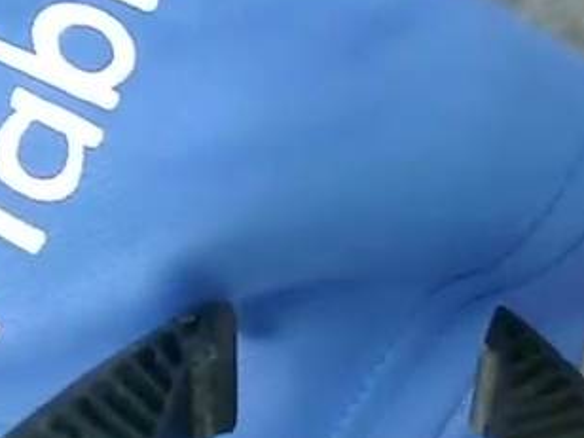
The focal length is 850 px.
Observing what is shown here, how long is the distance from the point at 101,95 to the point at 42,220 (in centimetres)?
2.0

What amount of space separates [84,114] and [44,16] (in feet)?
0.045

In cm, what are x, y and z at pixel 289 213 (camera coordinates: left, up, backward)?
(0.0, 0.1, -12.0)

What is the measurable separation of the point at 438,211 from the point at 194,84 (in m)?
0.038

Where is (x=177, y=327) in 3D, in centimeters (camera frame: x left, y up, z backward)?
(1.6, -1.5, -12.0)

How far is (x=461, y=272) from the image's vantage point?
12.8cm

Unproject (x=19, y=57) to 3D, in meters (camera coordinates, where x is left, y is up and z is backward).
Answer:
(0.036, 0.021, -0.114)

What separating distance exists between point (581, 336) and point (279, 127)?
0.063 metres

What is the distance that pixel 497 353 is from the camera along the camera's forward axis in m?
0.120

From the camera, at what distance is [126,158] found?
4.64 inches

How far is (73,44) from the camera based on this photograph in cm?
11.3

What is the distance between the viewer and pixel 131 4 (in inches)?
4.38

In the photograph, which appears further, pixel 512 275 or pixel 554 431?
pixel 512 275

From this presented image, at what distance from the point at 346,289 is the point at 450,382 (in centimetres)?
2.3

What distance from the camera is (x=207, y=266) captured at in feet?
0.406

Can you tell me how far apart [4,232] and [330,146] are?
0.047m

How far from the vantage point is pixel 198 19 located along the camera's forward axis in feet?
0.365

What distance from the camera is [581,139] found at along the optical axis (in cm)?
11.5

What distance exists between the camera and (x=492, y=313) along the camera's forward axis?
132 millimetres
